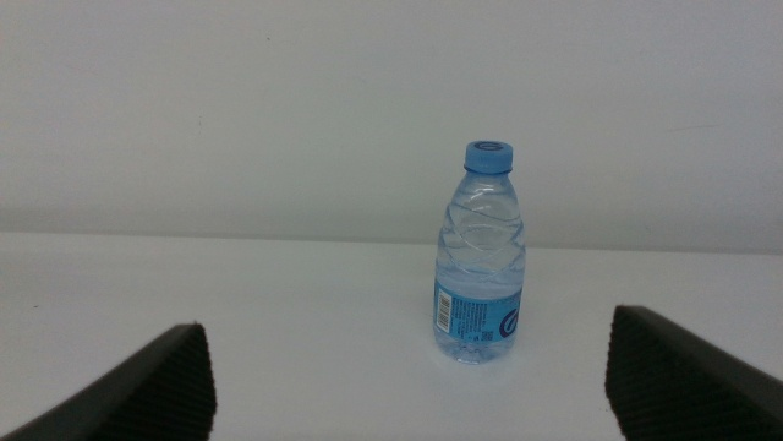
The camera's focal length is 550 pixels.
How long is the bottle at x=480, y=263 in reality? 0.161 m
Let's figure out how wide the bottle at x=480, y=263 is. 0.060 m
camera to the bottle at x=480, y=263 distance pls 0.370 m
